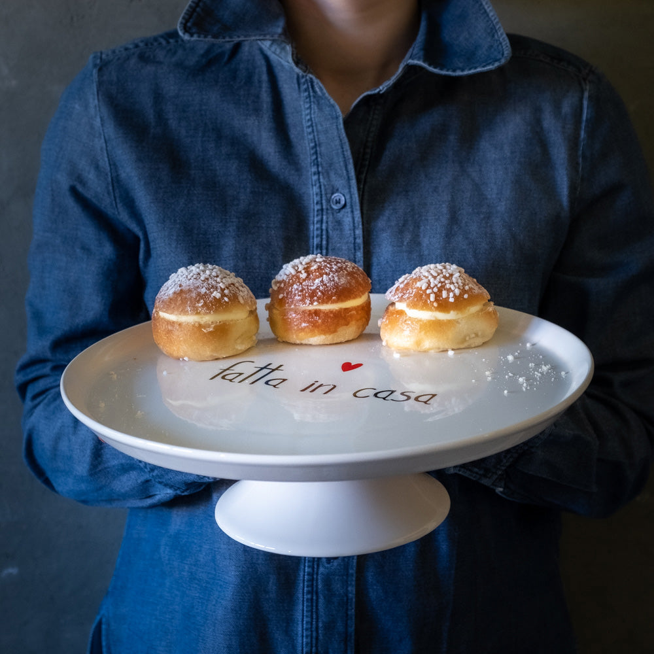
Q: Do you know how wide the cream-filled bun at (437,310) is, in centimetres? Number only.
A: 7.2
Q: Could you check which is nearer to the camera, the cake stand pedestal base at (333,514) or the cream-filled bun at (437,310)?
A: cake stand pedestal base
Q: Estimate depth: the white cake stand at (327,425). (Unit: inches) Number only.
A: 20.9
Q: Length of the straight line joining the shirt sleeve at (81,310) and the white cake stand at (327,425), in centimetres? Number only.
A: 28.5
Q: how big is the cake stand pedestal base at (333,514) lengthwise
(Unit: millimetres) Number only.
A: 131
